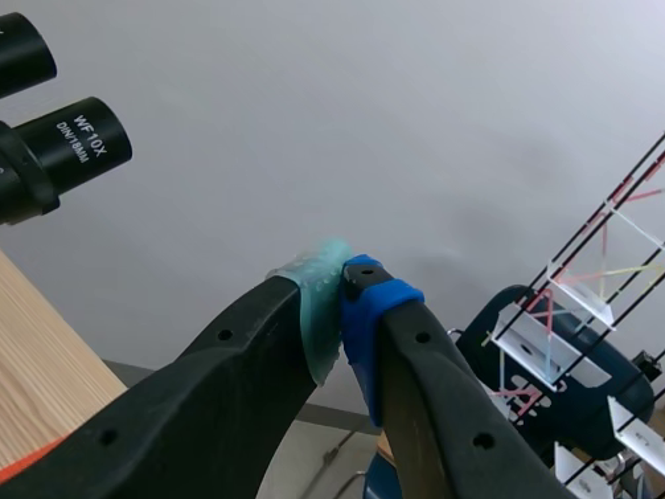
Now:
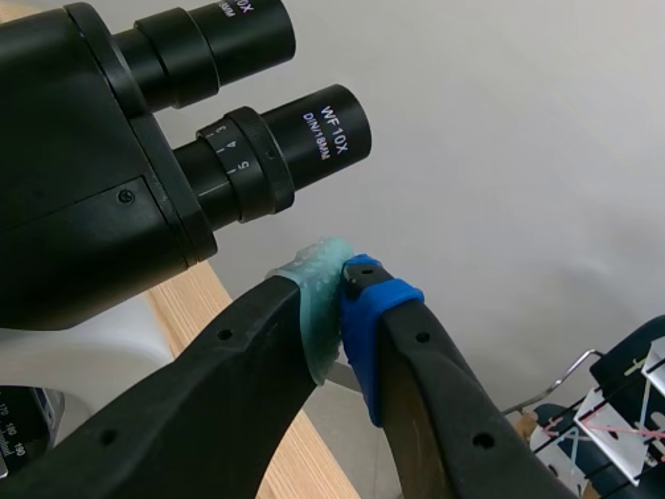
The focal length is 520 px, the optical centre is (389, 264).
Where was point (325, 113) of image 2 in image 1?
[79, 121]
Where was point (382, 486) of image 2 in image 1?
[278, 495]
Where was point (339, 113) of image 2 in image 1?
[93, 121]
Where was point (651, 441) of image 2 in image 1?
[512, 400]
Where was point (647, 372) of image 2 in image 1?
[495, 339]
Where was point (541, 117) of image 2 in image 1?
[374, 119]
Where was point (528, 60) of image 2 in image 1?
[353, 67]
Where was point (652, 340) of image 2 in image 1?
[499, 311]
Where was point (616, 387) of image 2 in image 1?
[476, 357]
